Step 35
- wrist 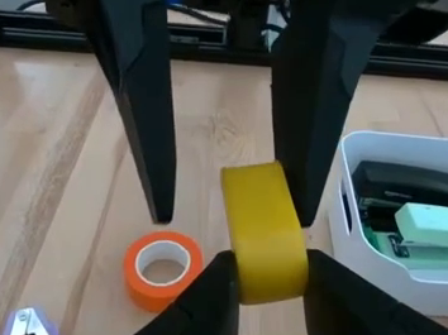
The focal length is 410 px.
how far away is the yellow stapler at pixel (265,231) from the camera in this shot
100 mm
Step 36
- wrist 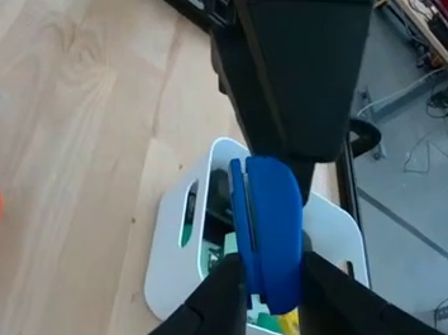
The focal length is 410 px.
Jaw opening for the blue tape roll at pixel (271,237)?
16 mm
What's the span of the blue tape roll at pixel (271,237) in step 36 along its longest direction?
39 mm
